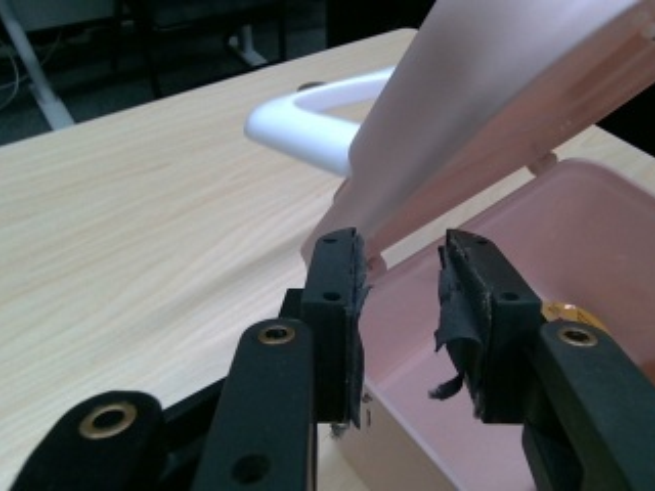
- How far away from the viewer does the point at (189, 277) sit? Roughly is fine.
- It's about 0.36 metres away.
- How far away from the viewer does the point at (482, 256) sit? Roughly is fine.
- It's about 0.09 metres away.
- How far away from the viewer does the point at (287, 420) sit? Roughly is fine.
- It's about 0.05 metres away.
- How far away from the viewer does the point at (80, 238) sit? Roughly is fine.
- It's about 0.38 metres away.
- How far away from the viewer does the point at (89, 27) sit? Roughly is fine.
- It's about 1.83 metres away.
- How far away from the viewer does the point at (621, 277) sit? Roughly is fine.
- It's about 0.29 metres away.
